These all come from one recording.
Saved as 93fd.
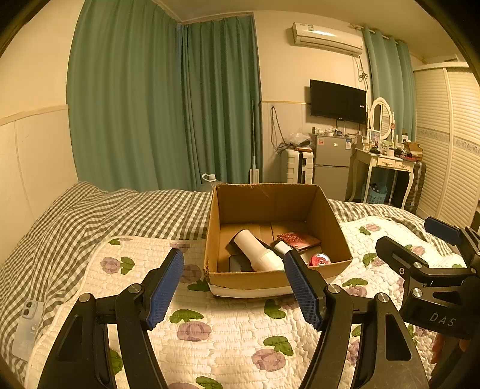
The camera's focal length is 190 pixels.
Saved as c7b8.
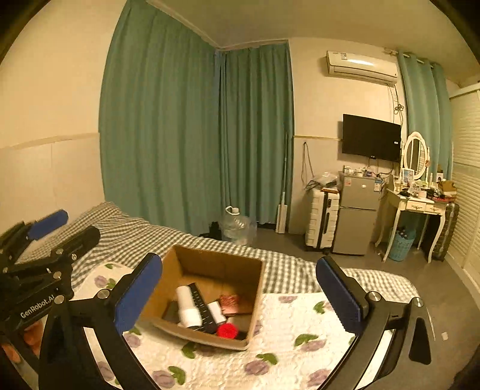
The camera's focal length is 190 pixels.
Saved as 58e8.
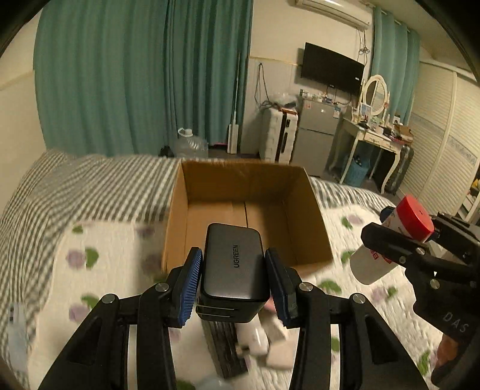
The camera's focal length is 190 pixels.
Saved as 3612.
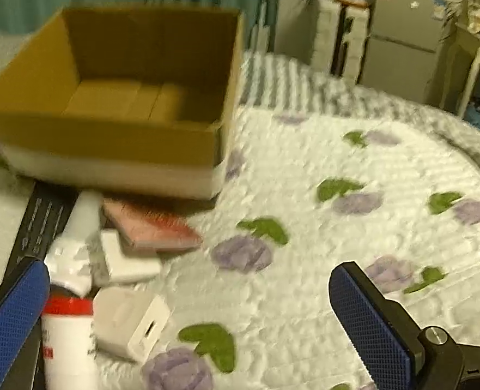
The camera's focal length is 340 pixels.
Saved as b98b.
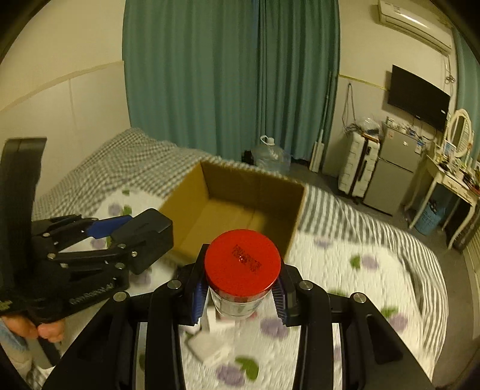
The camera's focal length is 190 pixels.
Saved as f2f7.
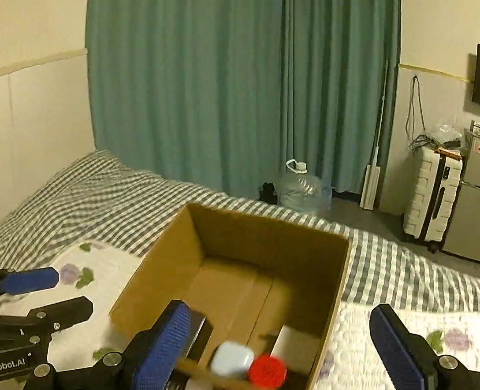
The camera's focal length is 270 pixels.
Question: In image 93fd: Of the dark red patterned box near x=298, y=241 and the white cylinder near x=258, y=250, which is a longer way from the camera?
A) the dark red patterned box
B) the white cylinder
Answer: A

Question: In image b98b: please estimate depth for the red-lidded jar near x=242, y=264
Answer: 0.3 feet.

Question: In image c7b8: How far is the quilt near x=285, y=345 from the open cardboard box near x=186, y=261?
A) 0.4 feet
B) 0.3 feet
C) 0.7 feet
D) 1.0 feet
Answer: D

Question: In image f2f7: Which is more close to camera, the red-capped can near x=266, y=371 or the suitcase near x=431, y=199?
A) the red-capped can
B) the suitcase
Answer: A

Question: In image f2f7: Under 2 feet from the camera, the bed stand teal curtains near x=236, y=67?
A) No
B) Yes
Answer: A

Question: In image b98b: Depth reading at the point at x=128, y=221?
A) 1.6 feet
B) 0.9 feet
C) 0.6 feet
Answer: C

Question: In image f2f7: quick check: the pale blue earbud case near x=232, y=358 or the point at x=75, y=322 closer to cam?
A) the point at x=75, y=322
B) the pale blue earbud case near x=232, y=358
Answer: A

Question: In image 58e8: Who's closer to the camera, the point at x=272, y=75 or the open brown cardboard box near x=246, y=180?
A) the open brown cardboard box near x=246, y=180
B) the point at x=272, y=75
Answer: A

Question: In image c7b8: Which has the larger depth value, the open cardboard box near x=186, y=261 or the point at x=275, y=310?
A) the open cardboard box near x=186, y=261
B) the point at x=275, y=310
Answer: A

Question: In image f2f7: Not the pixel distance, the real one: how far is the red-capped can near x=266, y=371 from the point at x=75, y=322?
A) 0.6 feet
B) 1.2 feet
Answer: A

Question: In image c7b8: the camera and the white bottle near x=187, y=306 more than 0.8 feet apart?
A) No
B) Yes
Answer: B

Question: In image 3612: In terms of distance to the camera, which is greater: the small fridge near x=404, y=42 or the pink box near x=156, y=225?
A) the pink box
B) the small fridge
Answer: B

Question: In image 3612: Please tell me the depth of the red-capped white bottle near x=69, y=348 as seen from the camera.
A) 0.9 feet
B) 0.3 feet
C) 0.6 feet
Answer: C

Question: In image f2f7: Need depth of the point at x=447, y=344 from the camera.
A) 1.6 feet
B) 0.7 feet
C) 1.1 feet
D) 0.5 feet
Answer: B

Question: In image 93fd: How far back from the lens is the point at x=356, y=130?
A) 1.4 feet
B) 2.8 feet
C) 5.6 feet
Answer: C

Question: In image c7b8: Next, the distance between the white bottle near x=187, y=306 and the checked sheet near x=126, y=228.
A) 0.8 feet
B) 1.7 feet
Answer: B

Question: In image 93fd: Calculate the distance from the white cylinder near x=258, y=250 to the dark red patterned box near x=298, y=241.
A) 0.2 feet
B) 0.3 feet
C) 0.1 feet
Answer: B

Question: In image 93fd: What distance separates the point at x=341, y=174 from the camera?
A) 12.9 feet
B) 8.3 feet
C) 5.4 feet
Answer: C

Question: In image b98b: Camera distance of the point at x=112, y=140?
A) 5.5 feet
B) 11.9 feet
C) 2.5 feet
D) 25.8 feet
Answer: C

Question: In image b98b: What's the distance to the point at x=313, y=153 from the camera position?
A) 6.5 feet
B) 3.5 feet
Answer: A

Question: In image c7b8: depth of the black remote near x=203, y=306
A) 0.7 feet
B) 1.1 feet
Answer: B

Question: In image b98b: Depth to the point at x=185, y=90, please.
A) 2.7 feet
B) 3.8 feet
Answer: B

